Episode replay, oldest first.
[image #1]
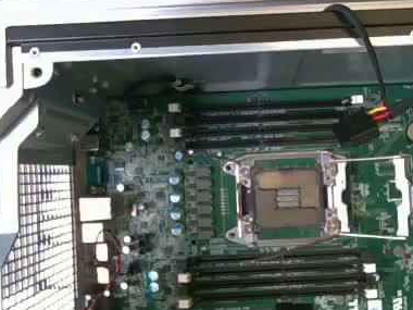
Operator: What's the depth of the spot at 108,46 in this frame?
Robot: Maybe 21.9 centimetres.
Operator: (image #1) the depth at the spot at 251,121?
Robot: Estimated at 35.8 centimetres.
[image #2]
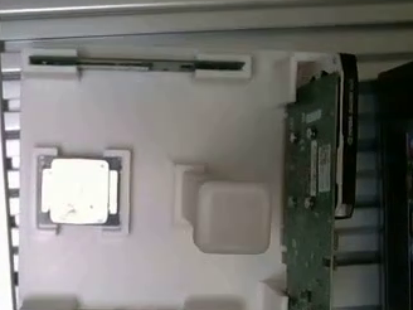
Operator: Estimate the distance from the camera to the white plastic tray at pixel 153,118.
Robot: Around 33.4 centimetres.
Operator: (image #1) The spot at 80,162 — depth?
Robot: Estimated at 35.3 centimetres.
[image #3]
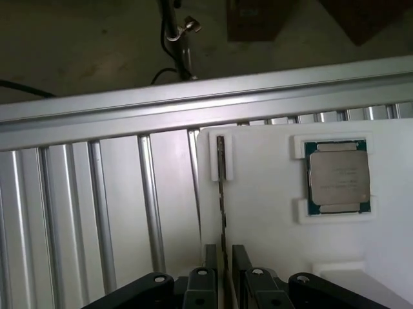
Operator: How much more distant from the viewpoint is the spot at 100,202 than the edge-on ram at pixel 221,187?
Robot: It's 3.7 centimetres deeper.
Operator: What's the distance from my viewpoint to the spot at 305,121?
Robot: That's 20.0 centimetres.
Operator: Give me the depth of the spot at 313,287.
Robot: Roughly 9.4 centimetres.
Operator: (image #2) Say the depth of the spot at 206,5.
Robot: 35.0 centimetres, roughly.
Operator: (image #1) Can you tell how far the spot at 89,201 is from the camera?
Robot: Around 34.4 centimetres.
